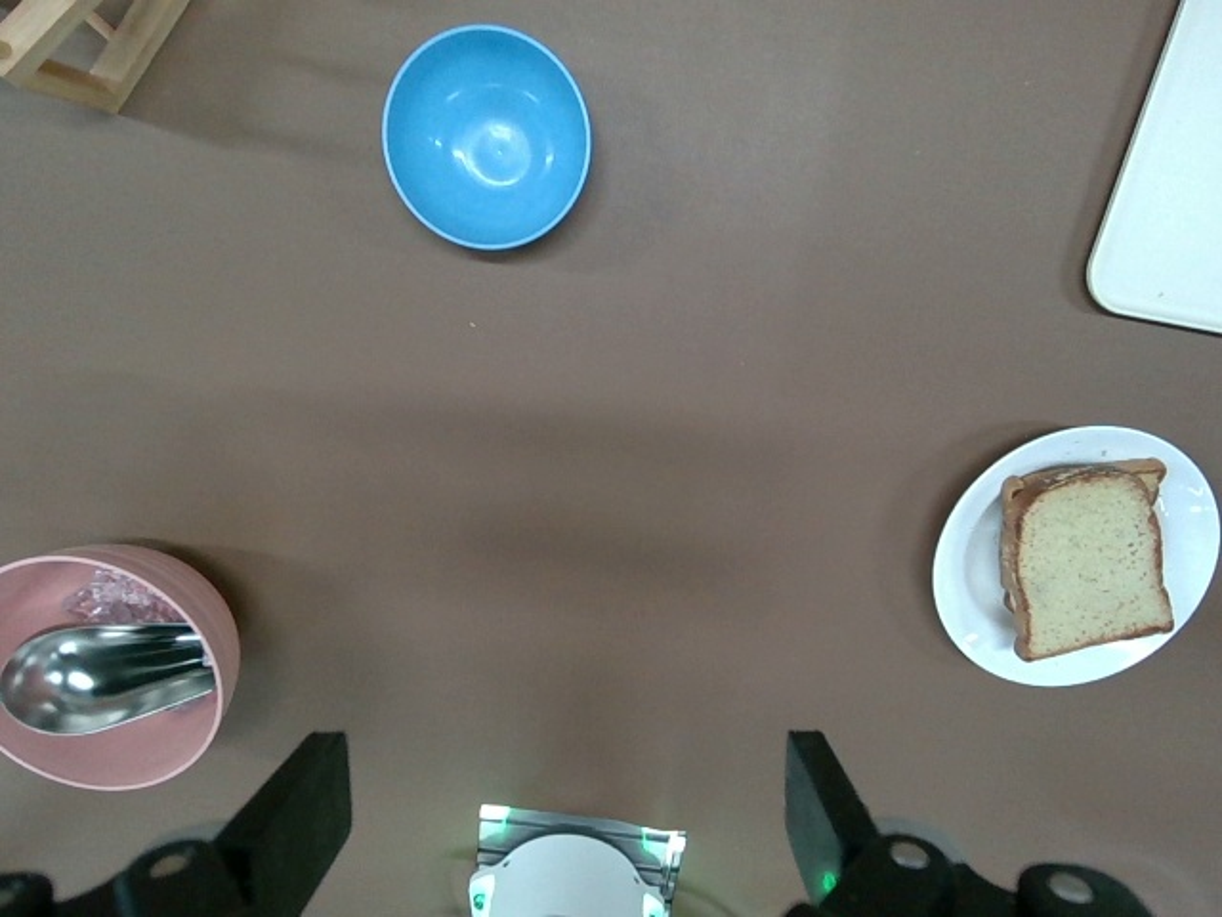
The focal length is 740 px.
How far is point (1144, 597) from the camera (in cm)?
55.5
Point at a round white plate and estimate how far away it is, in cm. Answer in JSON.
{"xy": [974, 612], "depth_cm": 61.5}
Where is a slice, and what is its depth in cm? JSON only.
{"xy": [1079, 524], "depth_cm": 54.4}
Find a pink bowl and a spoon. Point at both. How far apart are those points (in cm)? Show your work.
Pink bowl: pixel (142, 753), depth ≈ 59.1 cm
Spoon: pixel (83, 679), depth ≈ 57.5 cm
Offset in the image plane ≈ 7.4 cm
Depth offset = 59.1 - 57.5 = 1.6 cm
Distance = sqrt(offset in the image plane^2 + depth offset^2) = sqrt(7.4^2 + 1.6^2) = 7.6 cm
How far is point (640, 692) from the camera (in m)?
0.652
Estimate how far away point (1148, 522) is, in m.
0.541
